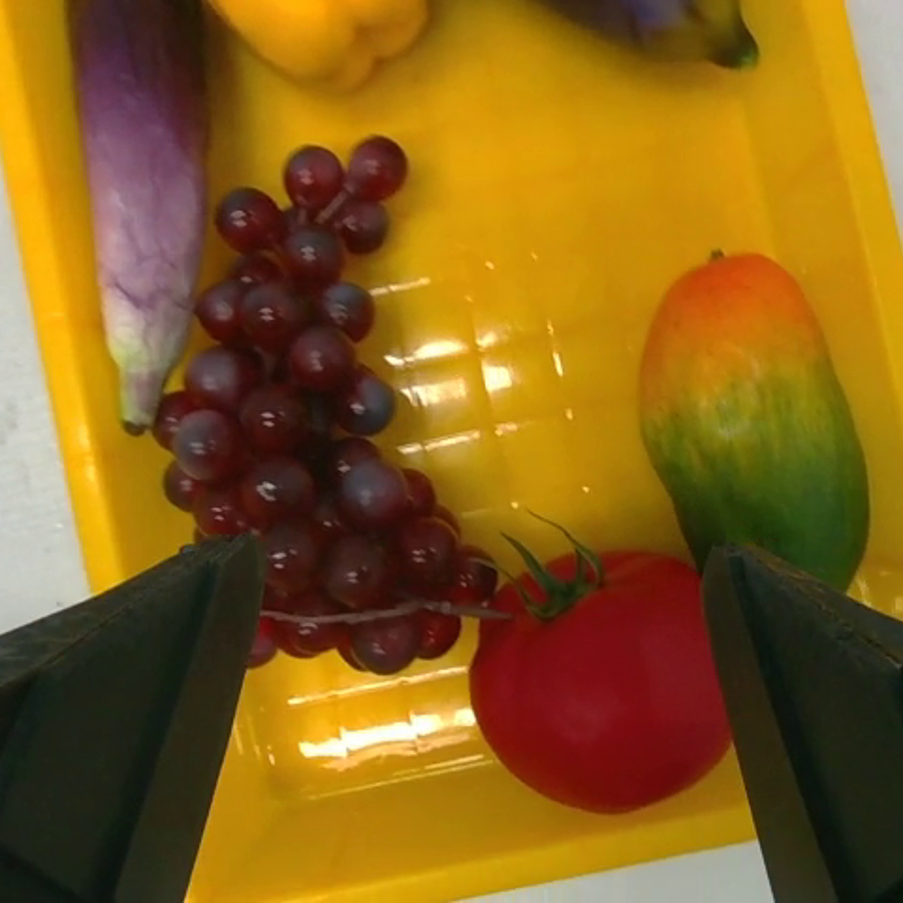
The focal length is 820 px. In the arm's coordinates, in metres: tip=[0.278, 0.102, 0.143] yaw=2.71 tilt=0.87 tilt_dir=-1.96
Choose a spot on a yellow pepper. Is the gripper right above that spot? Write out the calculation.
Yellow pepper: at (320, 38)
Where the gripper would land: (501, 502)
Error right in the image ~ -0.053 m
Error up in the image ~ 0.141 m
Image right, in the arm's axes = (cos(yaw), sin(yaw)) = (cos(2.71), sin(2.71)) = (-0.908, 0.418)
Image up, in the arm's axes = (-sin(yaw), cos(yaw)) = (-0.418, -0.908)
Move = error right * image right + error up * image up = -0.053 * (-0.908, 0.418) + 0.141 * (-0.418, -0.908) = (-0.011, -0.150) m
New position = tip + move = (0.278, 0.102) + (-0.011, -0.150) = (0.267, -0.048) m
Distance to move = sqrt((-0.011)**2 + (-0.150)**2) = 0.150 m
Lined up (within 0.02 m)? 0.150 >= 0.02, so no
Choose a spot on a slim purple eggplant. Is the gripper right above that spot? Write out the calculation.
Slim purple eggplant: at (153, 126)
Where the gripper would land: (501, 502)
Error right in the image ~ -0.104 m
Error up in the image ~ 0.115 m
Image right, in the arm's axes = (cos(yaw), sin(yaw)) = (cos(2.71), sin(2.71)) = (-0.908, 0.418)
Image up, in the arm's axes = (-sin(yaw), cos(yaw)) = (-0.418, -0.908)
Move = error right * image right + error up * image up = -0.104 * (-0.908, 0.418) + 0.115 * (-0.418, -0.908) = (0.046, -0.148) m
New position = tip + move = (0.278, 0.102) + (0.046, -0.148) = (0.324, -0.046) m
Distance to move = sqrt(0.046**2 + (-0.148)**2) = 0.155 m
Lined up (within 0.02 m)? 0.155 >= 0.02, so no
